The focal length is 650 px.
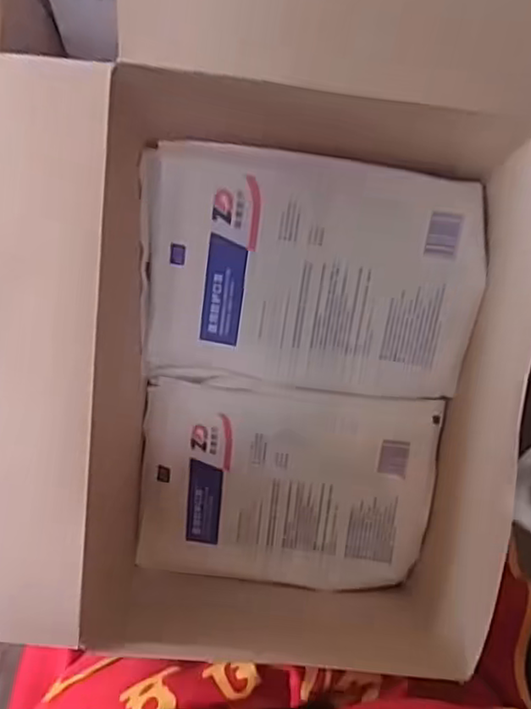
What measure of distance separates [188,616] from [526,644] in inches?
9.72

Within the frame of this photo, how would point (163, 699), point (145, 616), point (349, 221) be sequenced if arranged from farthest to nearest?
point (145, 616)
point (349, 221)
point (163, 699)

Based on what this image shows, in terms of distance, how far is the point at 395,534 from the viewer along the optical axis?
1.382 ft

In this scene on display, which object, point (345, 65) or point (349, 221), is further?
point (349, 221)

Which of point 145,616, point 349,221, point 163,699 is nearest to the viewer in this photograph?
point 163,699

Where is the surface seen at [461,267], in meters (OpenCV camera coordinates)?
(0.114, -0.046, 0.392)

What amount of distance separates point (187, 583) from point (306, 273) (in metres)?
0.229

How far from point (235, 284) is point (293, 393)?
7.5cm

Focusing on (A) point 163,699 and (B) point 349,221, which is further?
(B) point 349,221

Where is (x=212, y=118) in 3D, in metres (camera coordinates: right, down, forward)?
(-0.026, -0.111, 0.354)

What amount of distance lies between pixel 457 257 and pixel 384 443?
11.9 cm

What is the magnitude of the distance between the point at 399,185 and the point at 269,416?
0.154 m

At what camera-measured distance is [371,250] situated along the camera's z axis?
1.309 feet

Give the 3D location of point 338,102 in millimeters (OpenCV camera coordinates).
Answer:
(36, -116, 346)

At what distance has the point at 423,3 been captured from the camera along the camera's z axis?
324 millimetres

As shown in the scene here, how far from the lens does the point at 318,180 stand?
0.393 meters

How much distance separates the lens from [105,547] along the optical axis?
0.436m

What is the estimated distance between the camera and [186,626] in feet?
1.469

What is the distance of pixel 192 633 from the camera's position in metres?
0.447

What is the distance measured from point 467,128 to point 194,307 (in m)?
0.177

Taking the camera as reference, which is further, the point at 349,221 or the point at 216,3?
the point at 349,221

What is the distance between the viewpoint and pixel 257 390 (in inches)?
16.49

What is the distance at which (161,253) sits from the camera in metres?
0.411
